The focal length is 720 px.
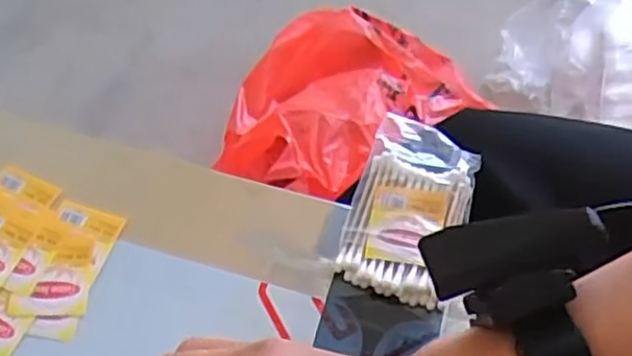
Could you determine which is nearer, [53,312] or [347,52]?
[53,312]

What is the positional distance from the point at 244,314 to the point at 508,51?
75.0 centimetres

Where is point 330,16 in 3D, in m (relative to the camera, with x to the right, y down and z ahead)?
(0.018, -0.204, 0.901)

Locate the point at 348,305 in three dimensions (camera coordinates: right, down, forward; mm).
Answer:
(17, 66, 374)

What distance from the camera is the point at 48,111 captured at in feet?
3.490

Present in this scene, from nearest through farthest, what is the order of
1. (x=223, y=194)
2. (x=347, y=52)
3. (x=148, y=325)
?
(x=148, y=325)
(x=223, y=194)
(x=347, y=52)

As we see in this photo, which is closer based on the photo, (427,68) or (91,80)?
(427,68)

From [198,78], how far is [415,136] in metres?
0.661

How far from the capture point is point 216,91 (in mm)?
1025

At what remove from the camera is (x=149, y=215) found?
15.77 inches

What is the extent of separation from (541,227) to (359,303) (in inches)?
4.88

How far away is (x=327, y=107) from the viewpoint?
2.451 feet

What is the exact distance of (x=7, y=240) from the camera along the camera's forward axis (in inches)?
15.20

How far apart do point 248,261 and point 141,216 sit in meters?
0.066

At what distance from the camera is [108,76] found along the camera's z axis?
1.040m

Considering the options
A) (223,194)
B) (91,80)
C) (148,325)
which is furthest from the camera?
(91,80)

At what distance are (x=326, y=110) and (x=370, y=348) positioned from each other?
0.409 metres

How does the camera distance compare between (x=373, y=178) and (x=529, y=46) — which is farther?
(x=529, y=46)

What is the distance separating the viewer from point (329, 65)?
0.915 meters

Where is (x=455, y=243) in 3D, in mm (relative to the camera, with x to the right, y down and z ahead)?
(57, 27, 295)

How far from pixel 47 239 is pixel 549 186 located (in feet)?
0.913

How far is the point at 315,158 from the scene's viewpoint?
0.694m

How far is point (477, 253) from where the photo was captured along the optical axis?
11.36 inches
